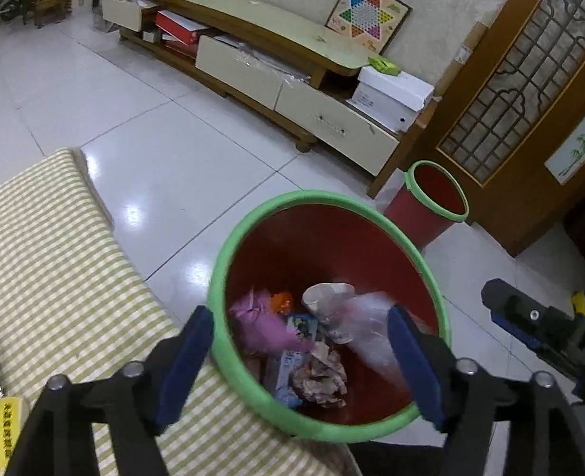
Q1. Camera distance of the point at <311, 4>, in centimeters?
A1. From the lens, the point at <311, 4> is about 104.9 centimeters away.

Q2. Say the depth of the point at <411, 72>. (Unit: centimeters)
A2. In camera coordinates, the point at <411, 72> has a depth of 105.0 centimeters.

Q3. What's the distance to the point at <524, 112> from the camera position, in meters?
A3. Measured from the camera, the point at <524, 112> is 0.804 meters away.

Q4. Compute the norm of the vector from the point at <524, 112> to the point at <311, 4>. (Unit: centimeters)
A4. The real-world distance between the point at <524, 112> and the point at <311, 4> is approximately 106.1 centimeters.

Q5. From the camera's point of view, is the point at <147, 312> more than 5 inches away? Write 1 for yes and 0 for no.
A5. 1

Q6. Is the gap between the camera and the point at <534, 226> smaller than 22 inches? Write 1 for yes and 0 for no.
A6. 0

